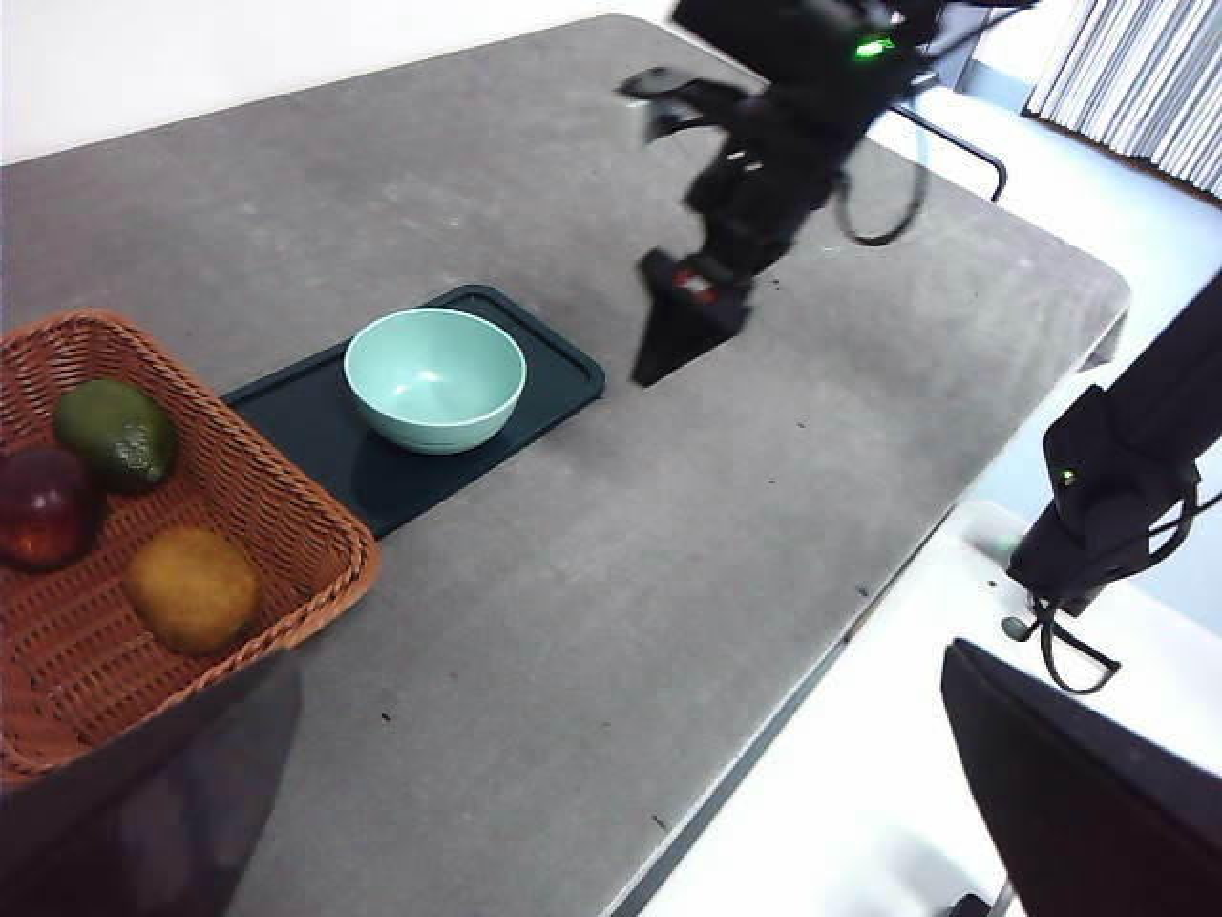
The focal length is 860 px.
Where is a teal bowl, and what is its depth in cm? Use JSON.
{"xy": [434, 377], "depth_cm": 64.5}
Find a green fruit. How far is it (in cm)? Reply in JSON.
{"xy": [113, 430], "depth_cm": 50.2}
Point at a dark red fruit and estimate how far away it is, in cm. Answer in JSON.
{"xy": [44, 509], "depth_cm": 46.0}
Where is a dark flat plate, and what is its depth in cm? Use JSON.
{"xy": [543, 365], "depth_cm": 69.4}
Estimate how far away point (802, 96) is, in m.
0.44
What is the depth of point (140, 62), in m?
0.80
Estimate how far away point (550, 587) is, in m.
0.55
